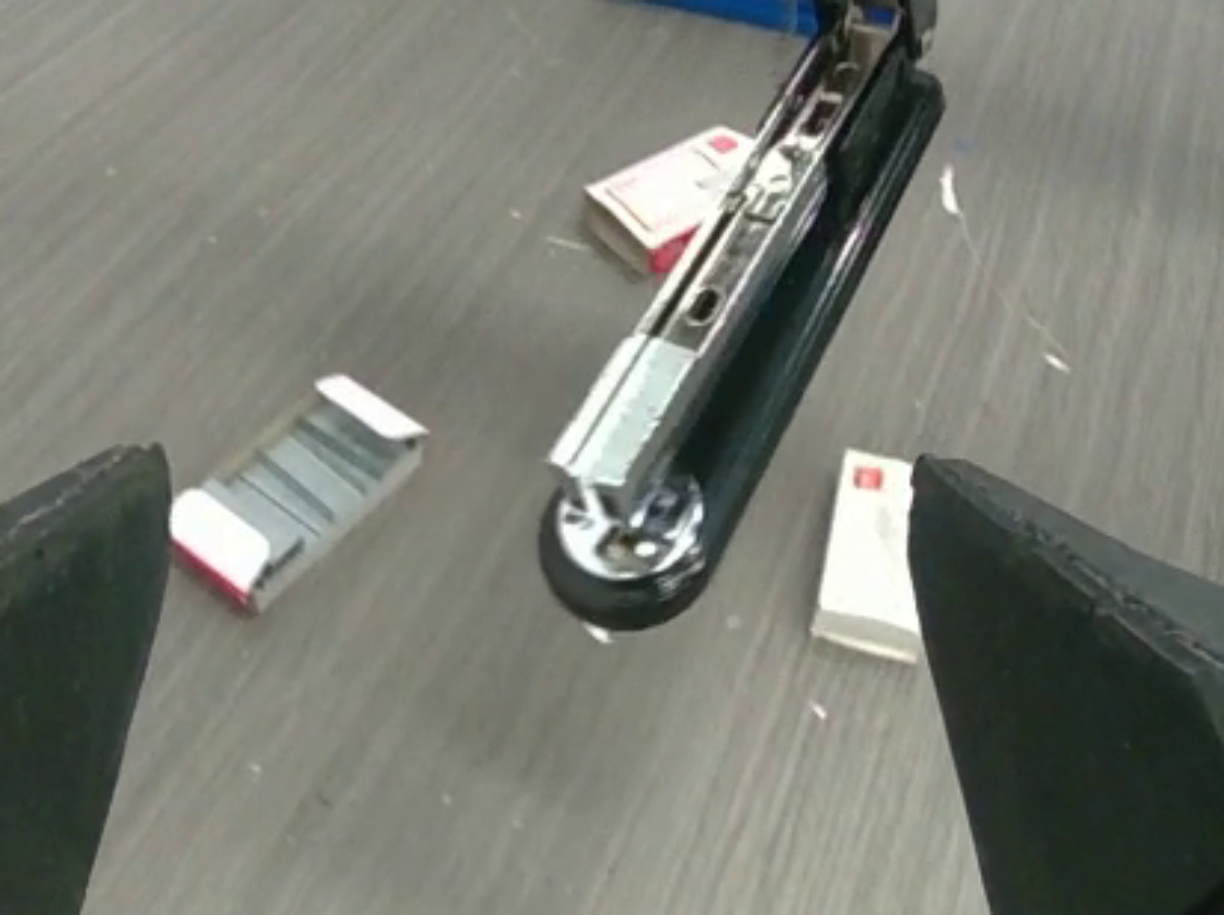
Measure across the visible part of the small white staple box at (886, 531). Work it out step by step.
Physical size ≈ 5.7 cm
Endpoints: (865, 649), (899, 459)
Size in the image = sqrt((899 - 865)^2 + (649 - 459)^2) = 193 px
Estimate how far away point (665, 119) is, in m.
0.508
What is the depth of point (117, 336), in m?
0.420
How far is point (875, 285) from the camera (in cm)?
44.8
